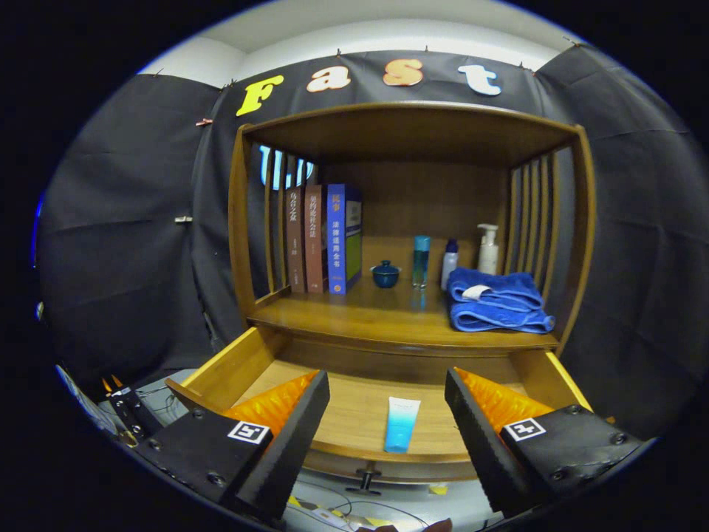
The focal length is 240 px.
1. Which object has the greater depth, the pump bottle located at (488, 249) or pixel (285, 146)? Reply in plain English.
The pump bottle located at (488, 249), I'd say.
2. Which object has the greater depth, pixel (440, 142) or the wooden cabinet located at (412, 222)? Reply in plain English.
The wooden cabinet located at (412, 222), I'd say.
3. Which object has the greater depth, the tube located at (402, 423) or the small lidded jar located at (385, 273)? Reply in plain English.
The small lidded jar, I'd say.
4. Which object has the greater depth, pixel (338, 287) or pixel (237, 161)? Reply in plain English.
Pixel (338, 287), I'd say.
5. Which object has the greater depth, pixel (529, 149) or the slim bottle located at (421, 260)? Reply in plain English.
The slim bottle located at (421, 260), I'd say.
6. Which object has the greater depth, pixel (521, 431) or pixel (403, 309)? Reply in plain English.
Pixel (403, 309), I'd say.
7. What is the distance between pixel (285, 146) and the small lidded jar located at (385, 273), measured point to point? In m, please. Reply in plain English.
Straight line: 0.400 m.
